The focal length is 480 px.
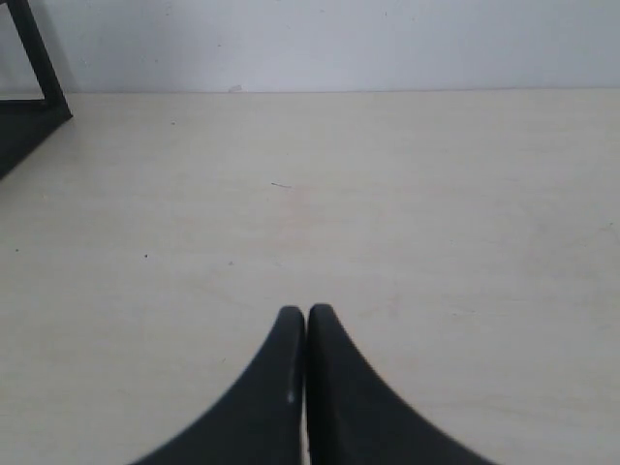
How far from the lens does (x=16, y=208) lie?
48.8 cm

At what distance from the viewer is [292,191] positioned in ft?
1.575

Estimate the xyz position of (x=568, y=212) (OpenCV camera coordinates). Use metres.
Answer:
(0.227, 0.001, 0.422)

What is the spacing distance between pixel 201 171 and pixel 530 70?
0.443 m

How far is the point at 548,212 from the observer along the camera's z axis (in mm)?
424

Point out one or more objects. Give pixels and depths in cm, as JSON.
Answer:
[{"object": "rack", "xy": [29, 108], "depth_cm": 64.4}]

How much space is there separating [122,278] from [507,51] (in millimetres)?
533

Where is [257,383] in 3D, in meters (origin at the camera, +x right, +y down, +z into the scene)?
(-0.009, 0.029, 0.080)

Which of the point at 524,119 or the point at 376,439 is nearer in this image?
the point at 376,439

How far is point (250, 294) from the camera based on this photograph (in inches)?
14.50

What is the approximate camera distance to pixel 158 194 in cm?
49.2

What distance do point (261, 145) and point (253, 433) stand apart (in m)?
0.510

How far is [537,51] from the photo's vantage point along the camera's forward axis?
24.18 inches

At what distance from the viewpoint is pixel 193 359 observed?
32.3 centimetres

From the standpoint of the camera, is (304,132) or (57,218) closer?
(57,218)

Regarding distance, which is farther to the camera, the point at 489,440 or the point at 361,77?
the point at 361,77

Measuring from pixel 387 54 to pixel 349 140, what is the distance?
15.8 cm

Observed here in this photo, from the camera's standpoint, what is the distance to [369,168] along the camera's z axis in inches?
19.89
